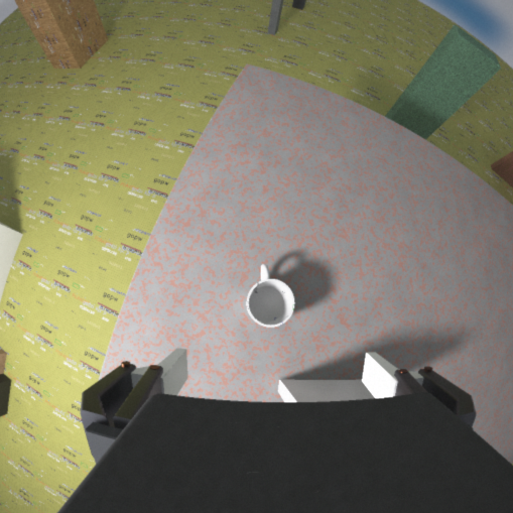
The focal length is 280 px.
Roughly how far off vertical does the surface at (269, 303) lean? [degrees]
90°.

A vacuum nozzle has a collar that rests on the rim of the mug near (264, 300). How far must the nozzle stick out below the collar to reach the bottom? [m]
0.05 metres.

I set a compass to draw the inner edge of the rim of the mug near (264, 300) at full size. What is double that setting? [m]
0.07 metres.

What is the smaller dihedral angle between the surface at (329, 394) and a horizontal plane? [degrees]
90°.

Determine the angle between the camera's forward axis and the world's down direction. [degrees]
13°.

